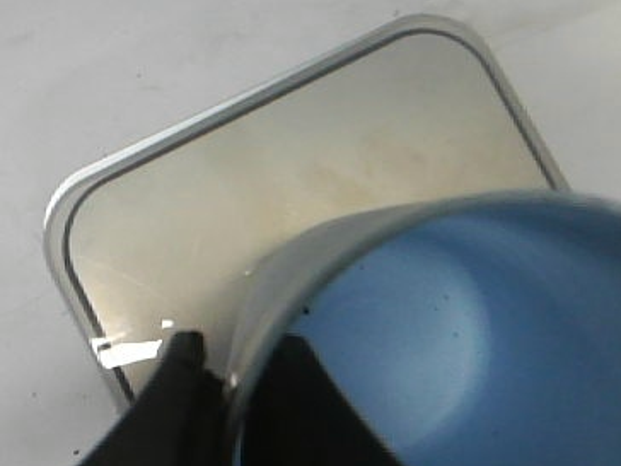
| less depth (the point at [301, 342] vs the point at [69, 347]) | the point at [301, 342] |
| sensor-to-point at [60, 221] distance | 22.8 cm |
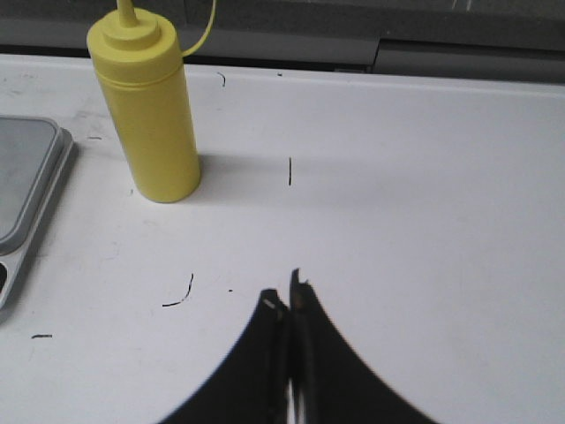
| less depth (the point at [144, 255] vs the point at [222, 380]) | the point at [222, 380] |
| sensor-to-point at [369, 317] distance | 36.3 cm |
